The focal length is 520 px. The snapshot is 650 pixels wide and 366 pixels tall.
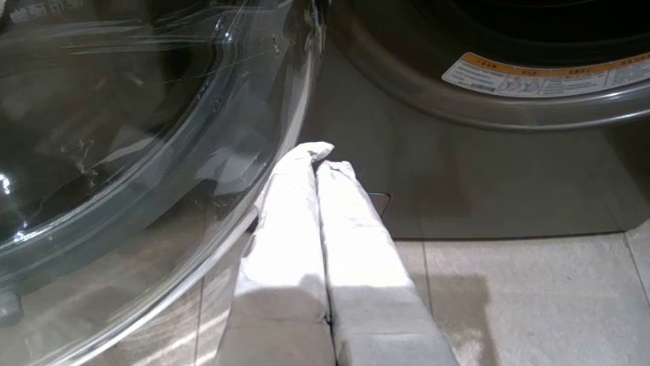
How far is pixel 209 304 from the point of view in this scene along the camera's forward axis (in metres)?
0.72

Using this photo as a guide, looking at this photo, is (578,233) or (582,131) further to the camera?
(578,233)

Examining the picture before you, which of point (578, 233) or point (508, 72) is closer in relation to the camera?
point (508, 72)

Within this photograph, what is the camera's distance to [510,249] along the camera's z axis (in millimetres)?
838

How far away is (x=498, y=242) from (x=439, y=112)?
1.196 ft

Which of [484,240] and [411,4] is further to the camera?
[484,240]

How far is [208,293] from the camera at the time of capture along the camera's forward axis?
732mm

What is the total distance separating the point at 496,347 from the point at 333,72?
1.582 ft

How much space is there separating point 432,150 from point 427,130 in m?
0.04

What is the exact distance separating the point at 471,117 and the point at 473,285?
1.069ft

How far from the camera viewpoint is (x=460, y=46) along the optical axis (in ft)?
1.72

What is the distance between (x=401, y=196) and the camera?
0.69m

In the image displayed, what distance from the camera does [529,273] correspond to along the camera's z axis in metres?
0.82

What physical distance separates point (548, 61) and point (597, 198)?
284 millimetres

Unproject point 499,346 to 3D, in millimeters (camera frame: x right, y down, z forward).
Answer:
(244, 232, 752)

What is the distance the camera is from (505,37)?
0.52 meters

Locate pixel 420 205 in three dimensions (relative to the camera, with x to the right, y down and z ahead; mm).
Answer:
(126, 31, 715)

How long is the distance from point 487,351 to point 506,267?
0.14 m

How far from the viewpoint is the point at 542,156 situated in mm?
637

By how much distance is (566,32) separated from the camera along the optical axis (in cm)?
55.0

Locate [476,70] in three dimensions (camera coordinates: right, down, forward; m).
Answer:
(0.152, -0.114, 0.552)
